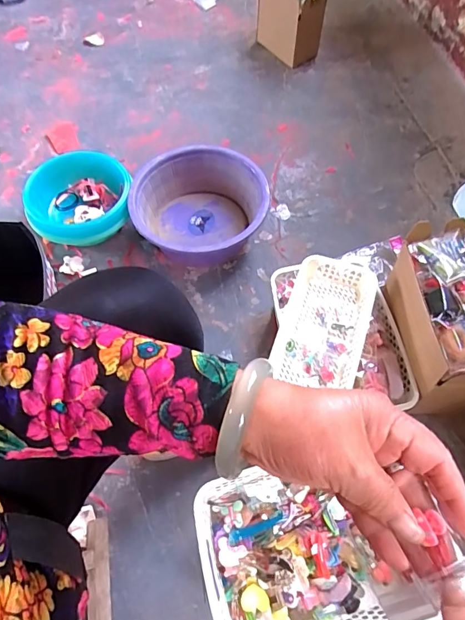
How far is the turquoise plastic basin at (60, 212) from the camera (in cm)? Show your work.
Edge pixels: (21, 199), (127, 199)
Physical span ≈ 23.8 cm
Apparent span = 127 - 21 = 106 px
Focal length ≈ 420 px
Depth = focal length × physical span / apparent span = 420 × 23.8 / 106 = 94.3 cm
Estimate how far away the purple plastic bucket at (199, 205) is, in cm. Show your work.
Edge pixels: (127, 205), (270, 205)
Physical span ≈ 31.1 cm
Apparent span = 270 - 127 = 143 px
Depth = focal length × physical span / apparent span = 420 × 31.1 / 143 = 91.3 cm
